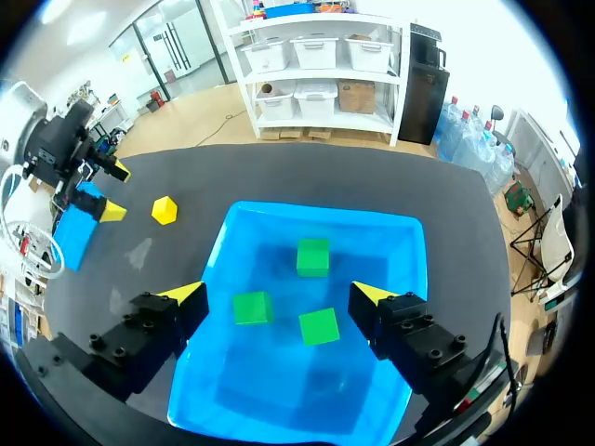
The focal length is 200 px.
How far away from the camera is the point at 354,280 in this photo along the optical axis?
7.34 inches

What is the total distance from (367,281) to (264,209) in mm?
126

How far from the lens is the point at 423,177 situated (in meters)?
0.243

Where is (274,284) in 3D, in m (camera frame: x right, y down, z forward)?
(-0.012, 0.072, 0.199)

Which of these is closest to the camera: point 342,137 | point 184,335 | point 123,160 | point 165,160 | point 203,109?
point 184,335

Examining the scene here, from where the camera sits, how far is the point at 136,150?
85.44 inches

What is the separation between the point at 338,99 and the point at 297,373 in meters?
1.563

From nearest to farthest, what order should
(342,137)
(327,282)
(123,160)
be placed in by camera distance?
1. (327,282)
2. (123,160)
3. (342,137)

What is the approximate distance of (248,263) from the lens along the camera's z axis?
0.672 ft

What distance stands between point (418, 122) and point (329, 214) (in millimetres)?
1523

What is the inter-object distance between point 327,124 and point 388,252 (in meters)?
1.339

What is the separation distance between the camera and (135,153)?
6.992 feet

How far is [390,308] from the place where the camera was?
0.072 meters

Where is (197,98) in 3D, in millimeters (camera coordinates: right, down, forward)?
(-1485, -1985, 2632)

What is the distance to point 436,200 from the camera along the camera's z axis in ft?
0.719

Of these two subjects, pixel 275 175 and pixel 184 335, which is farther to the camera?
pixel 275 175

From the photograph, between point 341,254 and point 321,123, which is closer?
point 341,254

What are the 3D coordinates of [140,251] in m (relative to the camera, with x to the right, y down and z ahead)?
(-0.243, 0.058, 0.260)

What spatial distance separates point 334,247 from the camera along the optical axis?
195 millimetres

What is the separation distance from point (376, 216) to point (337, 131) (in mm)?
1497

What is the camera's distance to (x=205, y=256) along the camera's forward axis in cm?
23.6

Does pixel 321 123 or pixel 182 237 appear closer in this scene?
pixel 182 237

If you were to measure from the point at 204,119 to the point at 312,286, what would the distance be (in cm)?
247.1
